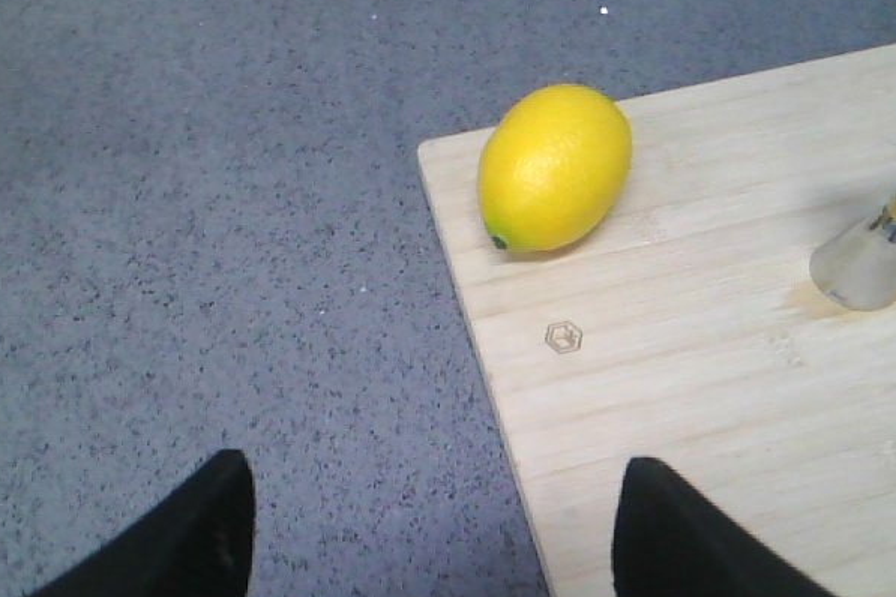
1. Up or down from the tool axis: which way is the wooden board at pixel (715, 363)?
down
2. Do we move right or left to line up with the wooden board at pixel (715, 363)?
right
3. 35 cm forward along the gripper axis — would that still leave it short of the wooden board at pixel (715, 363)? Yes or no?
No
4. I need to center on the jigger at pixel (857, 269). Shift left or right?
right
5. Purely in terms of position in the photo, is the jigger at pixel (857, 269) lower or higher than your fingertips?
Higher
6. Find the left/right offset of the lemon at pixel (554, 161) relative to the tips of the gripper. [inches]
right: 2.1
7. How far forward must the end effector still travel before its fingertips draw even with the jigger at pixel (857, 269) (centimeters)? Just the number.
22.2
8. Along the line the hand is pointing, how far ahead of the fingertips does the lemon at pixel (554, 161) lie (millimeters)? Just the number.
226
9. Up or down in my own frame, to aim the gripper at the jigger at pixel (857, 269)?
down
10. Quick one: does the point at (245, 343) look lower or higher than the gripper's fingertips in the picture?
Higher
